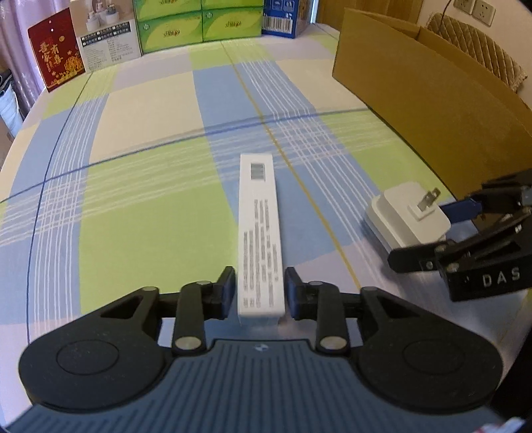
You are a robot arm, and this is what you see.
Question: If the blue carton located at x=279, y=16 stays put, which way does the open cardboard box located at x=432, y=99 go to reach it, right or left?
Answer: left

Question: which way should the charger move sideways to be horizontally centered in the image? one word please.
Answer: left

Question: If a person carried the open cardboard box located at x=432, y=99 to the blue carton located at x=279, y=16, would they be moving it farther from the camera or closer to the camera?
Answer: farther

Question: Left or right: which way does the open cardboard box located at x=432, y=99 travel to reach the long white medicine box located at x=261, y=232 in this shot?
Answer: left

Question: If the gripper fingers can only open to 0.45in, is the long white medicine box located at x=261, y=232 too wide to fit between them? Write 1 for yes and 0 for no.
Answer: 1

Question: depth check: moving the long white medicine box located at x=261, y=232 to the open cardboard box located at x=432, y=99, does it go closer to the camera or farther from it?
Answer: farther

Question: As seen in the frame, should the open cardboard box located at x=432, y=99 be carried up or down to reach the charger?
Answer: down

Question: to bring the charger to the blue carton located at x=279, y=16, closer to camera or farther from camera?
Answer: farther

